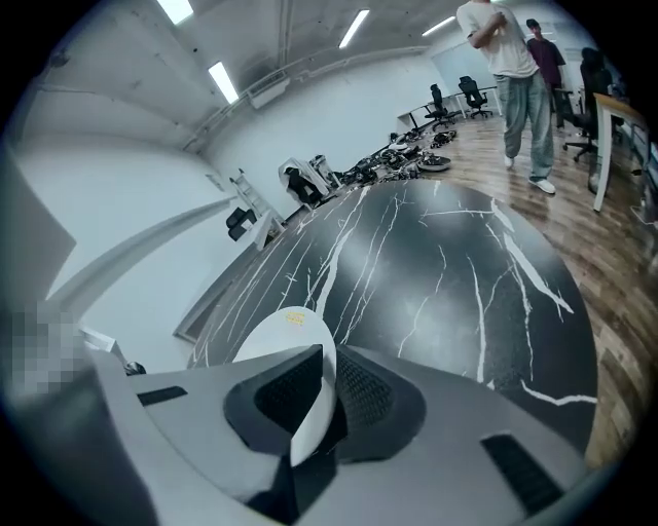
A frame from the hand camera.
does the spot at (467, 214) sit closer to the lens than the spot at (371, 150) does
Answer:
Yes
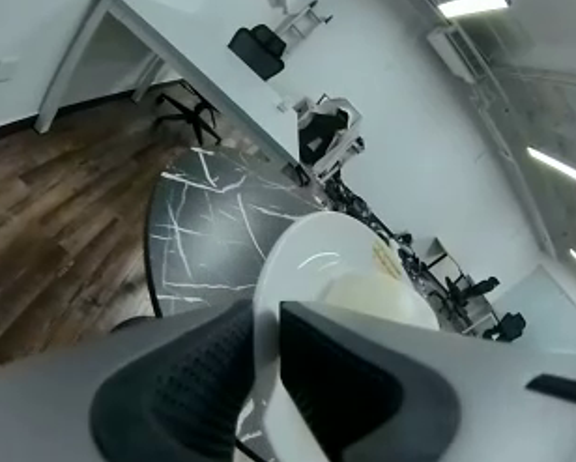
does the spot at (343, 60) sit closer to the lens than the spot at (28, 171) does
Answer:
No
